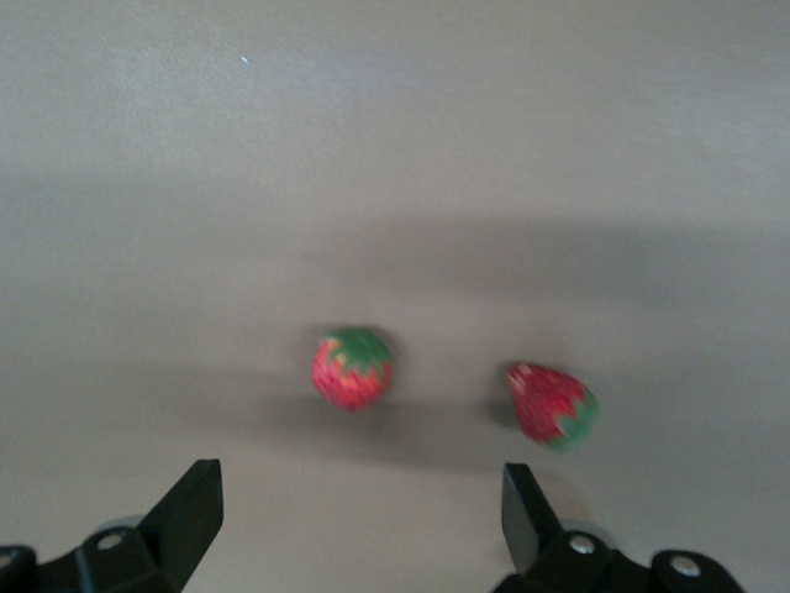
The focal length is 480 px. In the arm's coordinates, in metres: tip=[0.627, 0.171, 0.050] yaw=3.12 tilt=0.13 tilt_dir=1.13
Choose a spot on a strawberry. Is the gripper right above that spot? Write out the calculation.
Strawberry: pixel (349, 373)
Spot straight below the gripper: (378, 405)
Offset right in the image ≈ -0.009 m
Offset up in the image ≈ 0.026 m
Image right, in the arm's axes = (cos(yaw), sin(yaw)) = (cos(3.12), sin(3.12)) = (-1.000, 0.022)
Image up, in the arm's axes = (-sin(yaw), cos(yaw)) = (-0.022, -1.000)
Move = offset right × image right + offset up × image up = -0.009 × (-1.000, 0.022) + 0.026 × (-0.022, -1.000) = (0.008, -0.026) m
Target = tip + move = (0.627, 0.171) + (0.008, -0.026) = (0.635, 0.145) m
Length of the move = √(0.008² + (-0.026)²) = 0.027 m
Lined up (within 0.02 m)? 0.027 ≥ 0.02, so no
